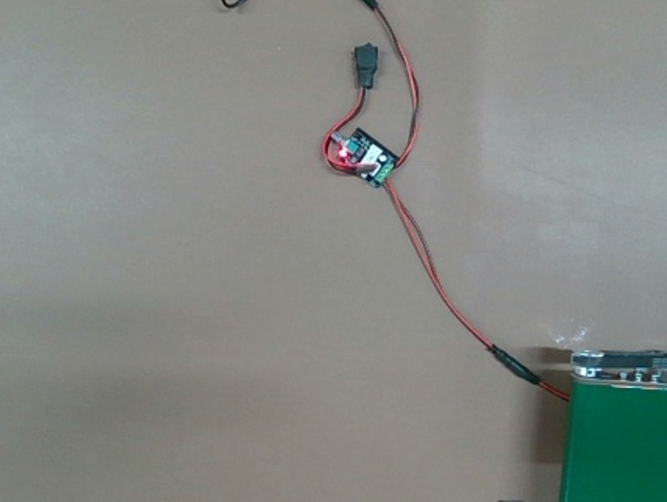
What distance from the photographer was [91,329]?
0.59 m

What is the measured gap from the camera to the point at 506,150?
0.58 m

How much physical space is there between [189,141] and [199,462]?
0.31m

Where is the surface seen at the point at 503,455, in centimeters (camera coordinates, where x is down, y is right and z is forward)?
(20.5, 17.0, 58.7)

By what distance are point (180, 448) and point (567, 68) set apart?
0.53 m

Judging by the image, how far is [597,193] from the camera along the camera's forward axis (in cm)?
57.7

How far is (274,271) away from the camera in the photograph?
0.59 m

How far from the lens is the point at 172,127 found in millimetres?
585

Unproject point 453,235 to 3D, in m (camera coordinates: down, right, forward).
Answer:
(-0.014, 0.116, 0.582)

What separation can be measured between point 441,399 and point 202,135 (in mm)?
343

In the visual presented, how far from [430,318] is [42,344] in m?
0.38

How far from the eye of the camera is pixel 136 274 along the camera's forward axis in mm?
590

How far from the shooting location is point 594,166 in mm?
576

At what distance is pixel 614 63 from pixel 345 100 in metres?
0.26

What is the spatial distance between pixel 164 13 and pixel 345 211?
0.817 ft

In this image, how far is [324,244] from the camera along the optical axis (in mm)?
585

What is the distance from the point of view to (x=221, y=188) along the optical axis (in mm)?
586

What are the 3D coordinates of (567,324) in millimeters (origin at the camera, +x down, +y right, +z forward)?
(72, 230, 581)
